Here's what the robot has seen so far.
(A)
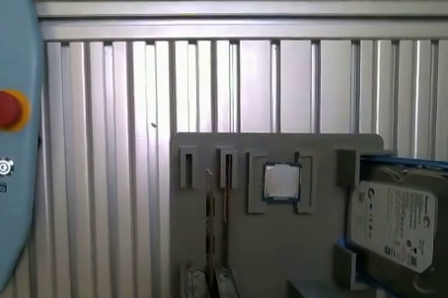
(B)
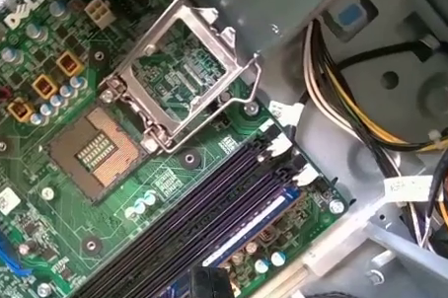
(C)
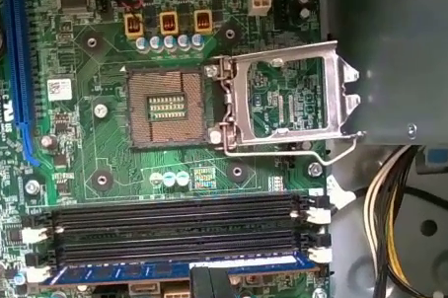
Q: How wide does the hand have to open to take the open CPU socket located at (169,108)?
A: approx. 0.040m
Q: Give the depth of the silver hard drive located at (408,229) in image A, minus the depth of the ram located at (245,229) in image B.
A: 0.091m
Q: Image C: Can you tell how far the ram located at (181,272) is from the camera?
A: approx. 0.195m
